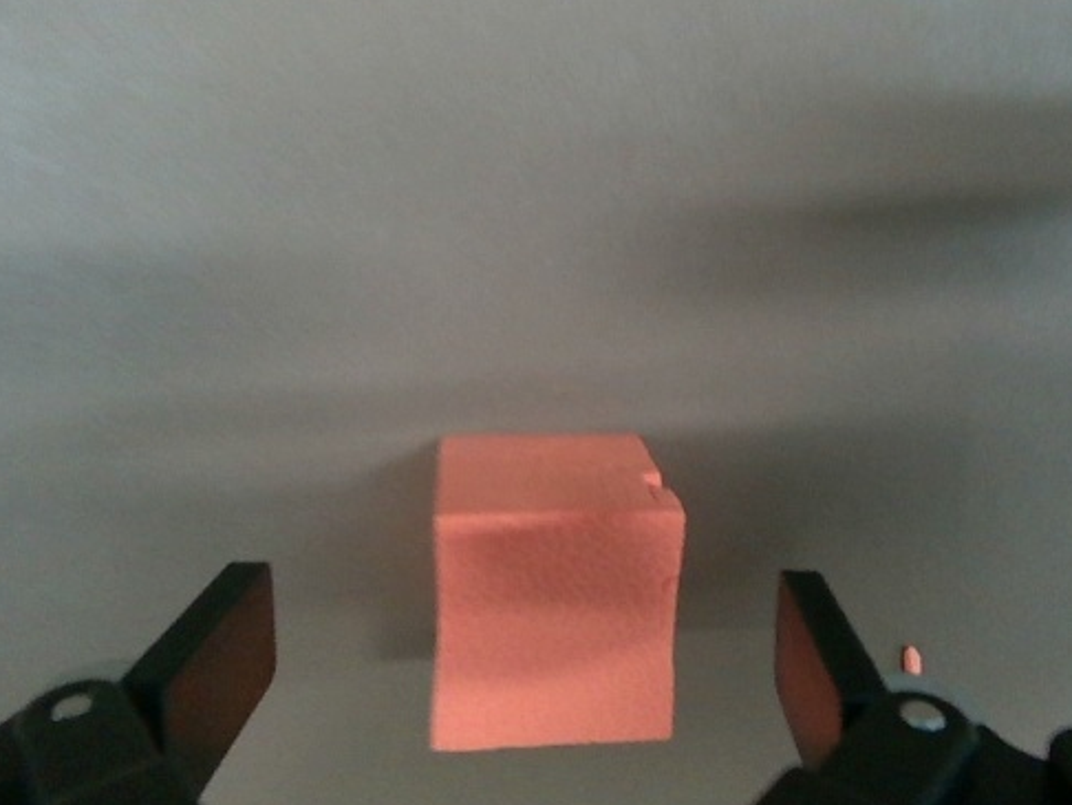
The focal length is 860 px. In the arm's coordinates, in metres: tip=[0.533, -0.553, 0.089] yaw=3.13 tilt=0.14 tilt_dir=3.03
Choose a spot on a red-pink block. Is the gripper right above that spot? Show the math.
Red-pink block: pixel (561, 530)
Where the gripper would land: (517, 558)
Gap right in the picture ≈ 0.010 m
Gap up in the picture ≈ 0.006 m
Picture right, in the arm's axes = (cos(yaw), sin(yaw)) = (cos(3.13), sin(3.13)) = (-1.000, 0.012)
Picture up, in the arm's axes = (-sin(yaw), cos(yaw)) = (-0.012, -1.000)
Move = gap right × picture right + gap up × picture up = 0.010 × (-1.000, 0.012) + 0.006 × (-0.012, -1.000) = (-0.010, -0.006) m
Goal = tip + move = (0.533, -0.553) + (-0.010, -0.006) = (0.523, -0.559) m
Distance to move = √((-0.010)² + (-0.006)²) = 0.012 m
Lined up (within 0.02 m)? 0.012 < 0.02, so yes
